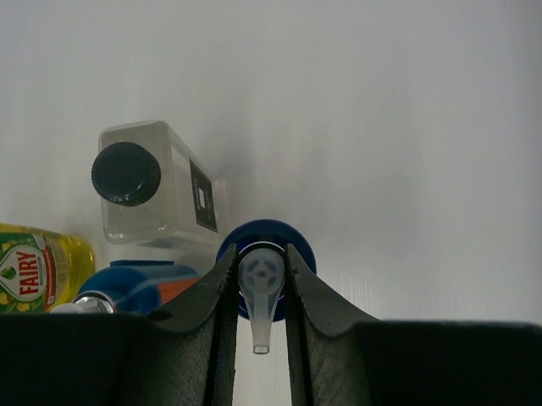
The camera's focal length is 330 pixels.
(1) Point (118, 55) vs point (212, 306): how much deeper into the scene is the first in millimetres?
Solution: 312 mm
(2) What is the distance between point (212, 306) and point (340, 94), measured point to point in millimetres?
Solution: 342 mm
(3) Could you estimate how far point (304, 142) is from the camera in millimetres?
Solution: 365 mm
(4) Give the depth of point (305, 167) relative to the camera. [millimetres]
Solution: 360 mm
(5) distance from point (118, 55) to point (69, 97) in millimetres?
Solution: 76 mm
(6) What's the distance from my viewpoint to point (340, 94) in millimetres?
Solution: 373 mm
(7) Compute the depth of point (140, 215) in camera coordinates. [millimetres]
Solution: 191 mm
